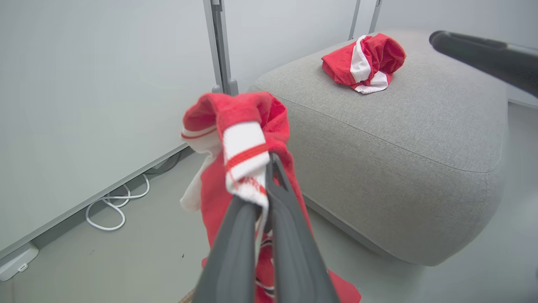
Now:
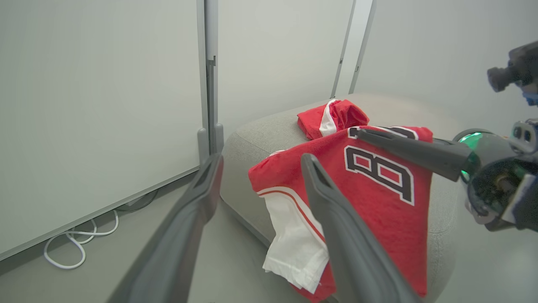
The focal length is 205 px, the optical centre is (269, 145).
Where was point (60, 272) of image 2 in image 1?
[104, 234]
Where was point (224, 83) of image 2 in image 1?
[233, 31]
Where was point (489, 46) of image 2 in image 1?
out of view
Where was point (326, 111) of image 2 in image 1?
[357, 49]
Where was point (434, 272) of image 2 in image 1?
[479, 211]
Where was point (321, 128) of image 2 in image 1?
[352, 69]
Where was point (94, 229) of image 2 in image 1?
[128, 193]
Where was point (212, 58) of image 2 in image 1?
[217, 2]
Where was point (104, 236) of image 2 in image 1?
[138, 199]
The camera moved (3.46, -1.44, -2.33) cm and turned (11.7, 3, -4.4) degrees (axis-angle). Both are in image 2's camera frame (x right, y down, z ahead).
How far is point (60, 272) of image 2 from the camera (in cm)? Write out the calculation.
Same point in image 1: (104, 234)
Lens distortion: too large to triangulate
Estimated depth ≈ 49.8 cm
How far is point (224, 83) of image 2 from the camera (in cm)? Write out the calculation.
Same point in image 1: (233, 31)
Lens distortion: small
With the camera's turn undone = (233, 31) rotated by (-11.7, -3, 4.4) degrees = (232, 78)
Parallax in x = 232 − 224 = 8 px, too small to triangulate
Estimated depth ≈ 78.9 cm
